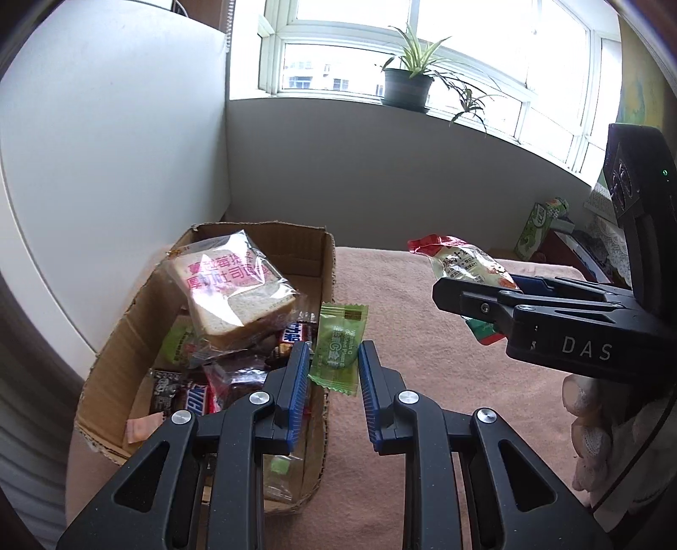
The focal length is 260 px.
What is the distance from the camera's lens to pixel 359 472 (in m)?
0.150

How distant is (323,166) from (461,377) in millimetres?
633

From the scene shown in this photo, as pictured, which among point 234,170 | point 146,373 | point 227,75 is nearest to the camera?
point 146,373

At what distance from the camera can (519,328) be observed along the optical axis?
8.0cm

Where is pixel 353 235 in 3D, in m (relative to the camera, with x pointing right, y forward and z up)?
(0.062, 0.830, 0.147)

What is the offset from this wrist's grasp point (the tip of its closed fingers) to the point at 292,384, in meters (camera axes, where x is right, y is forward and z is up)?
(-0.014, -0.045, -0.002)

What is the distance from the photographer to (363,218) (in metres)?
0.790

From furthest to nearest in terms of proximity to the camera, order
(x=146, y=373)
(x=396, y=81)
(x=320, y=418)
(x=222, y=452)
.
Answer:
1. (x=396, y=81)
2. (x=146, y=373)
3. (x=320, y=418)
4. (x=222, y=452)

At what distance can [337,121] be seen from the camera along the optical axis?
0.594 metres

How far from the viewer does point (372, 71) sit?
1050mm

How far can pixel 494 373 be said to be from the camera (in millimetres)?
222

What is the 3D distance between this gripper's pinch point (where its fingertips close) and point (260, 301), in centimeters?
8.5

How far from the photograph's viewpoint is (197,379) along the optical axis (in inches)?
6.90

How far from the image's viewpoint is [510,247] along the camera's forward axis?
90.6cm

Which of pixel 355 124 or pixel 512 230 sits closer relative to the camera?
pixel 355 124

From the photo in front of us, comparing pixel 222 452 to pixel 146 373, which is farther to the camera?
pixel 146 373

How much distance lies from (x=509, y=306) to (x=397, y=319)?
0.172 m

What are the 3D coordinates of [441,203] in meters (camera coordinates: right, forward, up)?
(0.347, 0.767, 0.252)

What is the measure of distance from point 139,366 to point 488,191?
97.8 centimetres

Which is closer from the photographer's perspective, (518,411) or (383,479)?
(383,479)

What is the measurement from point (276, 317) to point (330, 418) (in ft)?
0.295

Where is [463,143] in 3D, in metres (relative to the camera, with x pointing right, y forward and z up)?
(0.390, 0.634, 0.413)

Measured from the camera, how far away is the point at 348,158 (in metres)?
0.663

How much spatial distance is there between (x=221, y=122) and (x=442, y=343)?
2.222 ft

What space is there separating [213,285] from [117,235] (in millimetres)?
188

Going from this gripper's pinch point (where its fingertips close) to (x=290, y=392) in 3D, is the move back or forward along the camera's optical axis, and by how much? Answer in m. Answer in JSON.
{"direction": "back", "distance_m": 0.049}

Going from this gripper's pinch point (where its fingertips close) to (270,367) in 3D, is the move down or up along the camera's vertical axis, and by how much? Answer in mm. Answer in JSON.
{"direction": "down", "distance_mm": 27}
